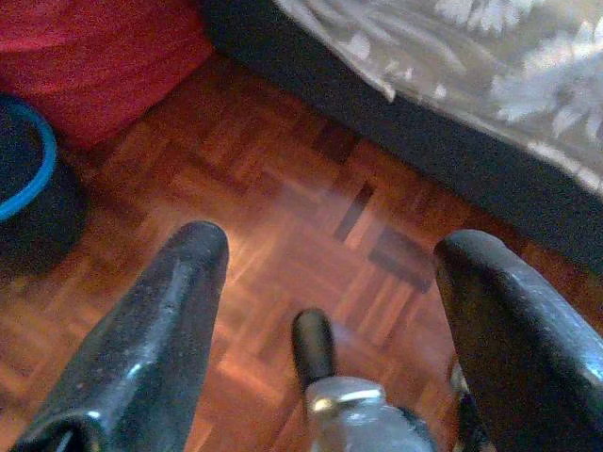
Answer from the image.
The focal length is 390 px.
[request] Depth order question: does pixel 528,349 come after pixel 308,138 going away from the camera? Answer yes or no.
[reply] No
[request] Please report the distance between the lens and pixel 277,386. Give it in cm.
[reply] 65.6
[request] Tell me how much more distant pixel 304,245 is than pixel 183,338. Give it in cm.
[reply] 64.6
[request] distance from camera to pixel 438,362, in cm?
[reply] 67.9
